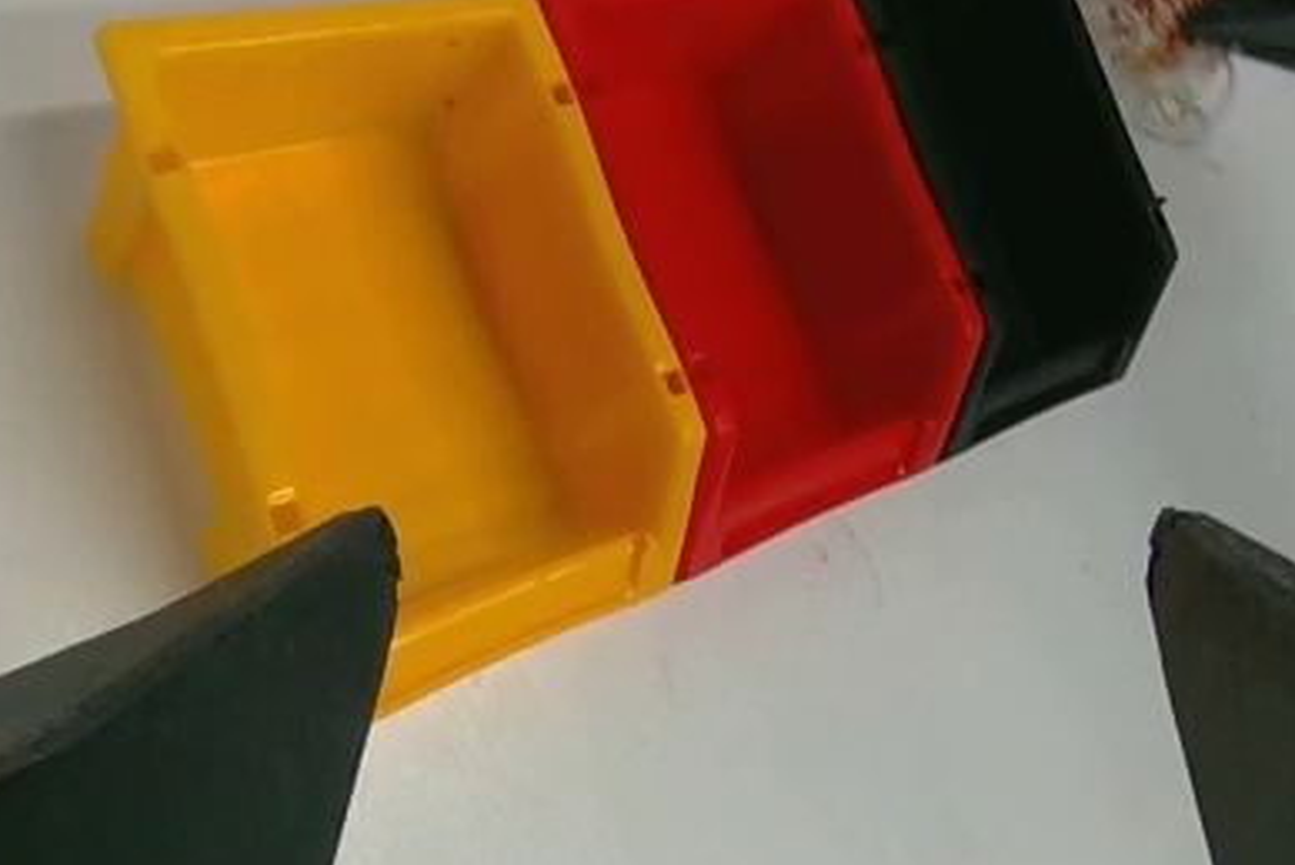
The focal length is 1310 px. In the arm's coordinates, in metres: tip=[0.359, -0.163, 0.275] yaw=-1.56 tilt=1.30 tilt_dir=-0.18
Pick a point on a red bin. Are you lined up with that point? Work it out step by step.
Red bin: pixel (799, 265)
Going straight down, the gripper lands at: (213, 727)
Error right in the image ≈ 0.177 m
Error up in the image ≈ 0.176 m
Image right, in the arm's axes = (cos(yaw), sin(yaw)) = (cos(-1.56), sin(-1.56)) = (0.011, -1.000)
Image up, in the arm's axes = (-sin(yaw), cos(yaw)) = (1.000, 0.011)
Move = error right × image right + error up × image up = 0.177 × (0.011, -1.000) + 0.176 × (1.000, 0.011) = (0.178, -0.175) m
Target = tip + move = (0.359, -0.163) + (0.178, -0.175) = (0.537, -0.338) m
Distance to move = √(0.178² + (-0.175)²) = 0.250 m
Lined up (within 0.02 m)? 0.250 ≥ 0.02, so no
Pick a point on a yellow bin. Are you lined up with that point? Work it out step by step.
Yellow bin: pixel (362, 232)
Going straight down, the gripper lands at: (213, 727)
Error right in the image ≈ 0.020 m
Error up in the image ≈ 0.149 m
Image right, in the arm's axes = (cos(yaw), sin(yaw)) = (cos(-1.56), sin(-1.56)) = (0.011, -1.000)
Image up, in the arm's axes = (-sin(yaw), cos(yaw)) = (1.000, 0.011)
Move = error right × image right + error up × image up = 0.020 × (0.011, -1.000) + 0.149 × (1.000, 0.011) = (0.149, -0.018) m
Target = tip + move = (0.359, -0.163) + (0.149, -0.018) = (0.508, -0.181) m
Distance to move = √(0.149² + (-0.018)²) = 0.150 m
Lined up (within 0.02 m)? 0.150 ≥ 0.02, so no
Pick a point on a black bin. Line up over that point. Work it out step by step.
Black bin: pixel (992, 68)
Going straight down, the gripper lands at: (213, 727)
Error right in the image ≈ 0.255 m
Error up in the image ≈ 0.277 m
Image right, in the arm's axes = (cos(yaw), sin(yaw)) = (cos(-1.56), sin(-1.56)) = (0.011, -1.000)
Image up, in the arm's axes = (-sin(yaw), cos(yaw)) = (1.000, 0.011)
Move = error right × image right + error up × image up = 0.255 × (0.011, -1.000) + 0.277 × (1.000, 0.011) = (0.280, -0.252) m
Target = tip + move = (0.359, -0.163) + (0.280, -0.252) = (0.639, -0.415) m
Distance to move = √(0.280² + (-0.252)²) = 0.377 m
Lined up to begin with (within 0.02 m)? 0.377 ≥ 0.02, so no
